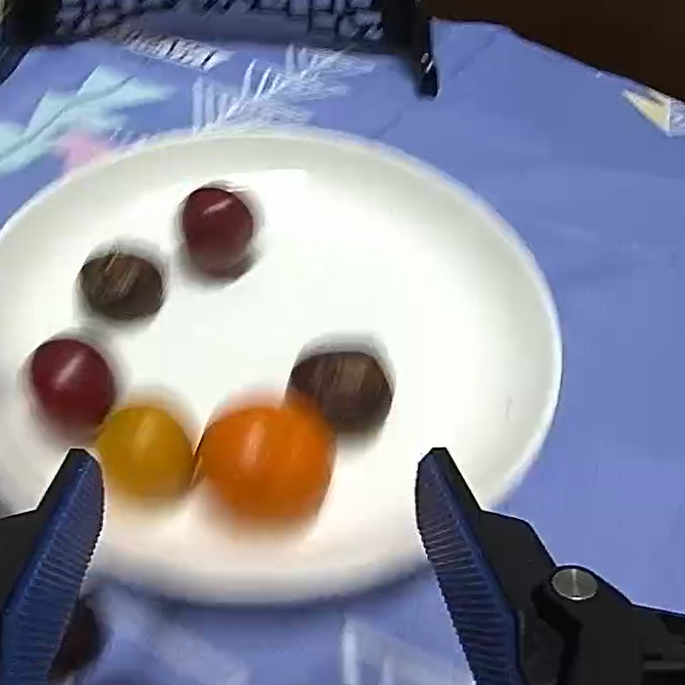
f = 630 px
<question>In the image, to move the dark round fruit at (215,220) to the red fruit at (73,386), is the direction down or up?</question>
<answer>Down</answer>
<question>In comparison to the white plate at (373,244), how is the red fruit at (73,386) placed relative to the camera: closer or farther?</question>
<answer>Closer</answer>
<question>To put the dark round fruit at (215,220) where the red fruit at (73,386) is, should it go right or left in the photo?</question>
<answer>Left</answer>
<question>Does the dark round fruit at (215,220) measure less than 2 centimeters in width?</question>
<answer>No</answer>
